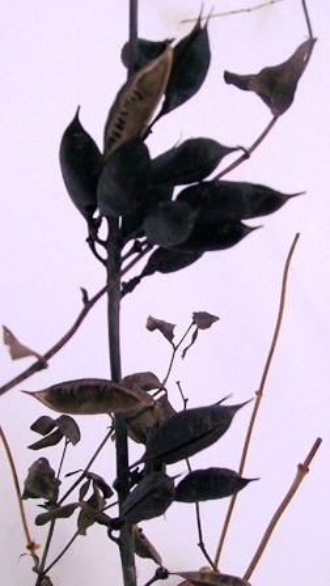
Question: If I drew a straight line from the dried seed pod at (x=92, y=396) to the baptisia seed pod at (x=138, y=102), how long would it be in cm? Just the number.
Answer: 11.0

Question: If I drew a straight line from the spot at (x=218, y=202) to the spot at (x=113, y=120), how long would it be in cm? Just the number.
Answer: 4.8

Question: If I drew a straight line from the spot at (x=83, y=199) to the spot at (x=256, y=196), how long would it be in cm? Just the number.
Answer: 6.9

Question: please estimate depth for the dried seed pod at (x=92, y=396)
(in cm) Just the number.
Answer: 33.6

Question: Need depth of the baptisia seed pod at (x=138, y=102) from the camera. (in cm) Just the number.
Answer: 30.8

Question: Depth of the spot at (x=83, y=199) from the viewer in cm? Just the number.
Answer: 34.7

